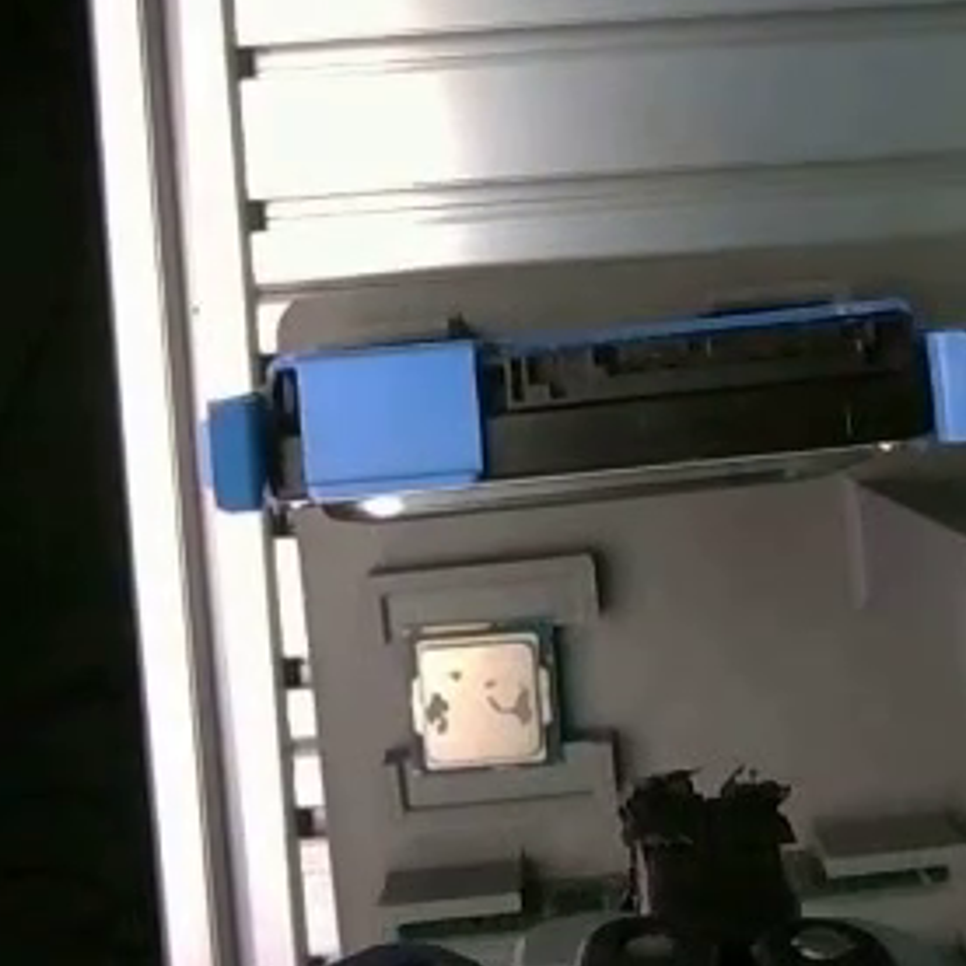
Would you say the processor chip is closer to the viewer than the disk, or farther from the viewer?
Farther.
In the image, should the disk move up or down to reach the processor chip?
Down.
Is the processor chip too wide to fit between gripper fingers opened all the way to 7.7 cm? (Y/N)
N.
